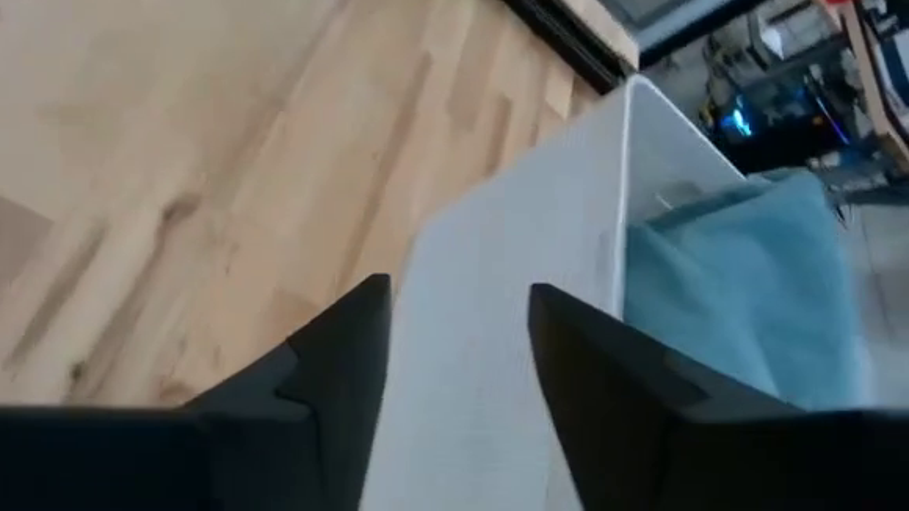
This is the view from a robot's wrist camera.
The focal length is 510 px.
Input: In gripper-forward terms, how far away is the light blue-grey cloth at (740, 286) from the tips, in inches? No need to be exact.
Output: 7 in
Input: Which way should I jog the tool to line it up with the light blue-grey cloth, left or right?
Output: right
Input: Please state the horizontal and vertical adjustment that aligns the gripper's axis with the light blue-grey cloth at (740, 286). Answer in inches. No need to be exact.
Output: 8 in right, 3 in down
